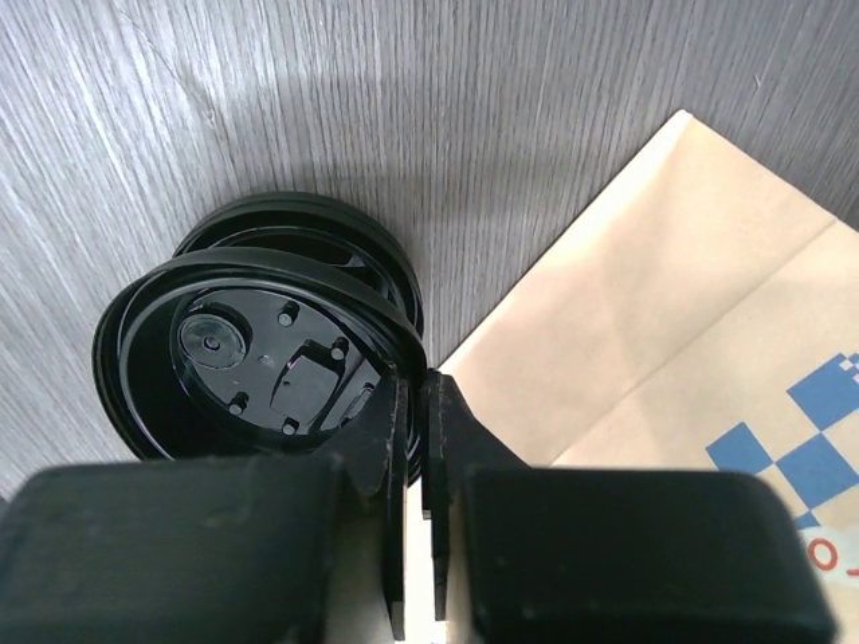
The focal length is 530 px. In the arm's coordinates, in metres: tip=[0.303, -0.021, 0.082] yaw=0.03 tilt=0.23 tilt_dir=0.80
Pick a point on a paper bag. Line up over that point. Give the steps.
Paper bag: pixel (681, 334)
Where the gripper would land: (405, 301)
Error right in the picture ≈ 0.071 m
Error up in the picture ≈ 0.016 m (measured in the arm's xy plane; from this camera angle, the point appears below the landing spot)
Picture right, in the arm's axes = (cos(yaw), sin(yaw)) = (cos(0.03), sin(0.03)) = (1.000, 0.030)
Picture up, in the arm's axes = (-sin(yaw), cos(yaw)) = (-0.030, 1.000)
Move = error right × picture right + error up × picture up = 0.071 × (1.000, 0.030) + 0.016 × (-0.030, 1.000) = (0.071, 0.018) m
New position = tip + move = (0.303, -0.021) + (0.071, 0.018) = (0.374, -0.003) m
Length of the move = √(0.071² + 0.018²) = 0.073 m
Lined up to begin with (within 0.02 m)? 0.073 ≥ 0.02, so no
